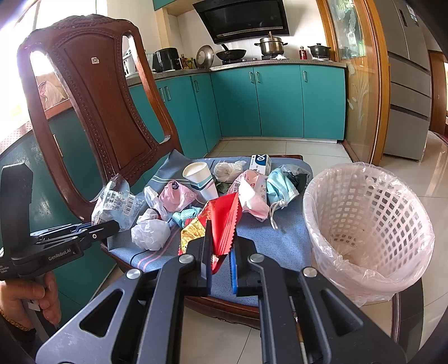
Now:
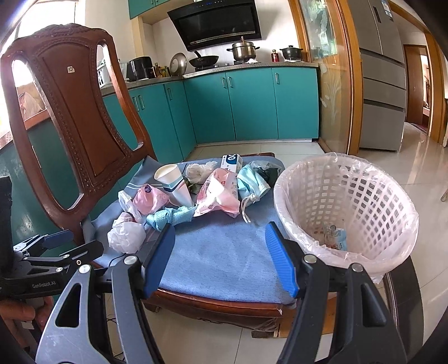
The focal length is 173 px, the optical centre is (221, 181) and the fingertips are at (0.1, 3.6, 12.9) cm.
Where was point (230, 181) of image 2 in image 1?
[260, 183]
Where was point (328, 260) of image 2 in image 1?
[348, 276]
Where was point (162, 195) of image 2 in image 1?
[190, 193]
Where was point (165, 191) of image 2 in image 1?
[192, 188]
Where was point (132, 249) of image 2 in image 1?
[156, 246]
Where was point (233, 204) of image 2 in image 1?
[263, 209]
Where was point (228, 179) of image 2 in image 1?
[257, 182]
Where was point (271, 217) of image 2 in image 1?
[297, 224]
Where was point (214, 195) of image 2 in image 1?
[245, 199]
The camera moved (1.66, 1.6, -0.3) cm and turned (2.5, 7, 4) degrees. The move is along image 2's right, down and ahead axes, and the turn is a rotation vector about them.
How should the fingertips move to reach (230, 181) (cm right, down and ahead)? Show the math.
Same point in image 1: (260, 183)
Lens distortion: small
With the camera's turn undone = (260, 183) rotated by (-2.5, -7, -4) degrees = (239, 188)
Disparity in x = 239 - 230 = 9 px, too small to triangulate
Estimated depth ≈ 32.2 cm
Right of the camera ≈ 1.7 cm
Down from the camera ≈ -0.2 cm
From the fingertips = (right, down, depth) - fingertips = (1.7, -0.2, 32.2) - (0.1, 3.6, 12.9) = (1.6, -3.8, 19.3) cm
Between the fingers? no
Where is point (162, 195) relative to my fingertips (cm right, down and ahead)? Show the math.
Same point in image 1: (190, 193)
Lens distortion: small
With the camera's turn undone = (190, 193) rotated by (-2.5, -7, -4) degrees = (169, 204)
Disparity in y = 204 - 195 = 9 px, too small to triangulate
Estimated depth ≈ 32.1 cm
Right of the camera ≈ -11.5 cm
Down from the camera ≈ 2.6 cm
From the fingertips = (right, down, depth) - fingertips = (-11.5, 2.6, 32.1) - (0.1, 3.6, 12.9) = (-11.6, -1.0, 19.2) cm
Between the fingers? no
